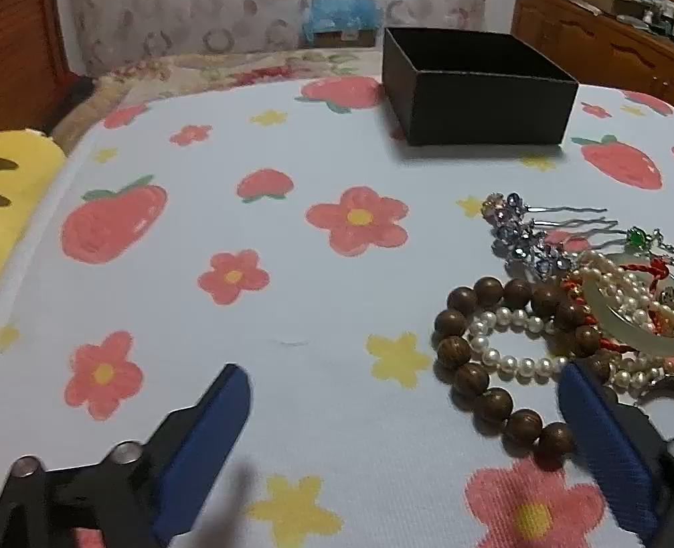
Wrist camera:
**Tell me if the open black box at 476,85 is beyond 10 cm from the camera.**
Yes.

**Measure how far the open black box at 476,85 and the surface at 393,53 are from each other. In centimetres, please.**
8.7

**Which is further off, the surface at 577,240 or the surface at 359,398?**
surface at 577,240

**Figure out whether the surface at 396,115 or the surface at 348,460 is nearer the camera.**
surface at 348,460

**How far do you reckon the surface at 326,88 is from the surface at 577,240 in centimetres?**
25.7

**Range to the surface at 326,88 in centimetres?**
35.2

